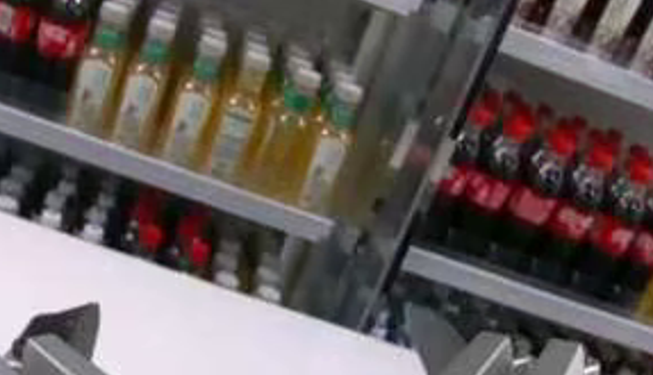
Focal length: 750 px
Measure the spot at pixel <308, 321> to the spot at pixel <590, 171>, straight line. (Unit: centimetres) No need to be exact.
71
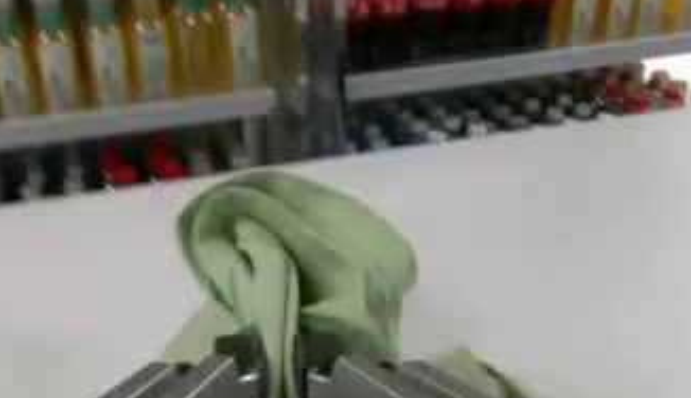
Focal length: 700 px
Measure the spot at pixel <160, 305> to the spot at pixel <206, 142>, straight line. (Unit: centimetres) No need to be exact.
86
